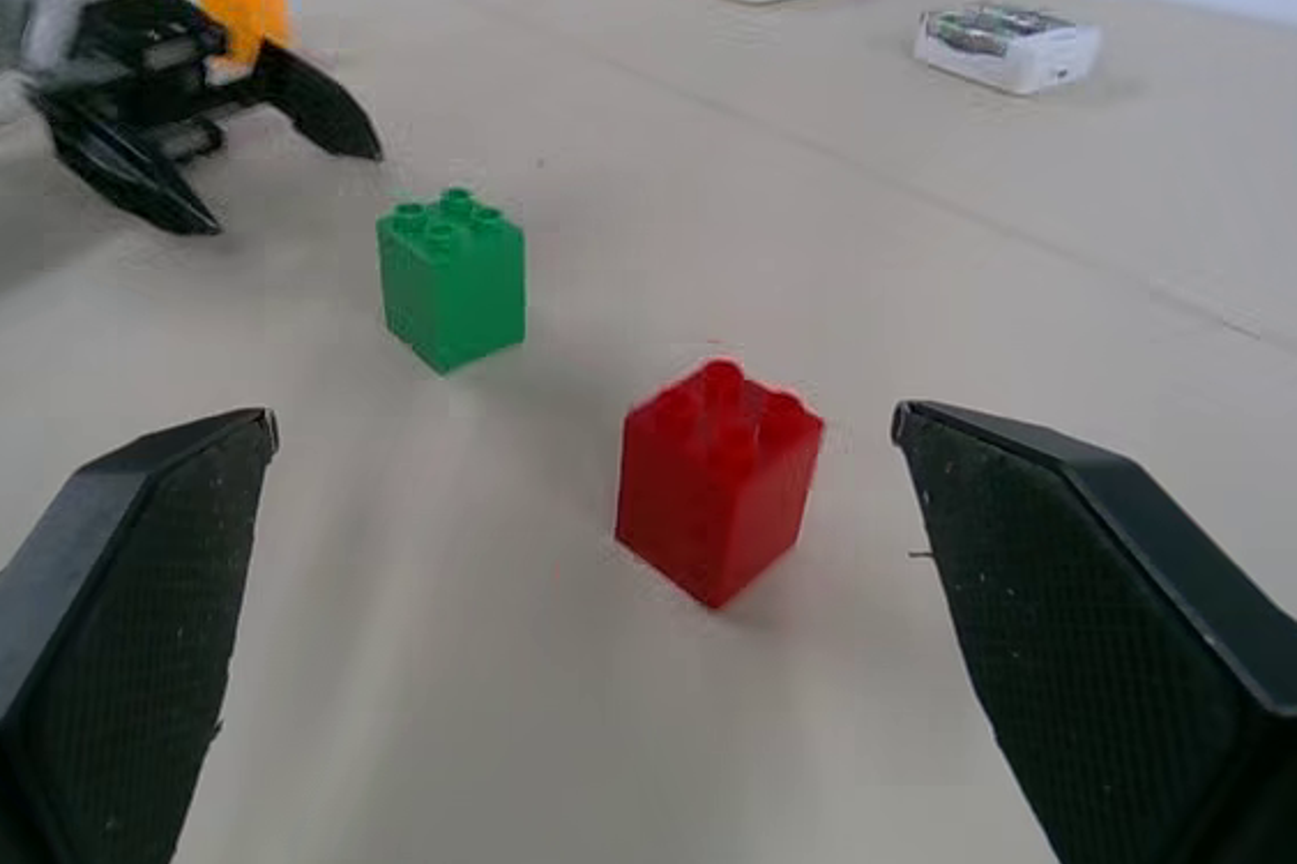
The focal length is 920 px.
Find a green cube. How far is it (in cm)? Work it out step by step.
Pixel: (450, 252)
Endpoints: (448, 192), (460, 364)
Apparent size = √((460 - 448)² + (364 - 192)²) = 172 px
Real size ≈ 4.9 cm
Depth = focal length × real size / apparent size = 920 × 4.9 / 172 = 26.2 cm
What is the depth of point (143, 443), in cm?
8.1
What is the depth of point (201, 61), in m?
0.347
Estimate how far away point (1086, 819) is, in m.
0.070
